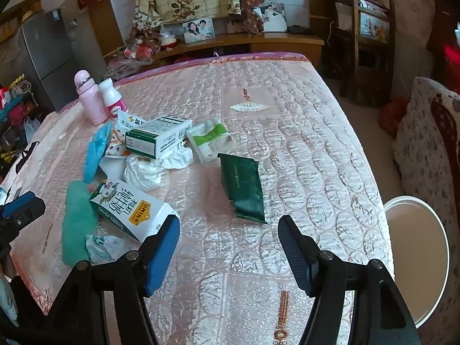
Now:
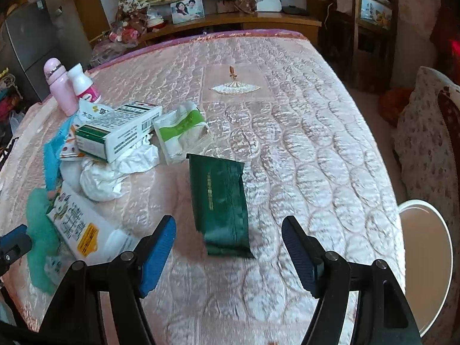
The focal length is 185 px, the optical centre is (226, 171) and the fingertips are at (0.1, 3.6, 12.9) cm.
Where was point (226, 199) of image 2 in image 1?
[248, 182]
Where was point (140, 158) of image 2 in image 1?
[180, 157]
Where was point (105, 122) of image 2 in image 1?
[151, 128]
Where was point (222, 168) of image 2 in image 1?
[244, 162]
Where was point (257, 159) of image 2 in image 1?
[267, 159]
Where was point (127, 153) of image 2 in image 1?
[168, 153]
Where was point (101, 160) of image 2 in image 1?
[149, 156]
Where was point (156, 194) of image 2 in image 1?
[192, 184]
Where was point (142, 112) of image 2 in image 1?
[178, 123]
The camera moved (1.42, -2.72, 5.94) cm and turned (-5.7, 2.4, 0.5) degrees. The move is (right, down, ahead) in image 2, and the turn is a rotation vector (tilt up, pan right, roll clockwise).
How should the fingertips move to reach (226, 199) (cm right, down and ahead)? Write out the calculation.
In image 1: (248, 182)
Lens distortion: small
Corrected for the turn = (248, 182) rotated by (5.7, -2.4, -0.5) degrees = (240, 163)
Disparity in y = 163 - 199 = -36 px
Pixels from centre = 163 - 171 = -8 px
Depth = (focal length × move down - pixels from centre × move ahead) / disparity = (185 × (-2.72) - (-8) × 5.94) / (-36) = (-503.2 - (-47.52)) / (-36) = -455.68 / (-36) = 12.7 cm
Right of the camera = (x - centre x) × depth / focal length = (226 - 226) × 12.7 / 185 = 0.0 cm
Down from the camera = (y - centre y) × depth / focal length = (199 - 171) × 12.7 / 185 = 1.9 cm
From the fingertips = (right, down, depth) - fingertips = (0.0, 1.9, 12.7) - (0.1, 3.6, 12.9) = (-0.1, -1.7, -0.2) cm
Between the fingers? maybe
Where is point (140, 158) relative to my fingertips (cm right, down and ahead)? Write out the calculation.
In image 1: (180, 157)
Lens distortion: too large to triangulate
Depth by eye ≈ 16.6 cm
Right of the camera ≈ -8.3 cm
Down from the camera ≈ -1.3 cm
From the fingertips = (right, down, depth) - fingertips = (-8.3, -1.3, 16.6) - (0.1, 3.6, 12.9) = (-8.4, -4.9, 3.7) cm
Between the fingers? no
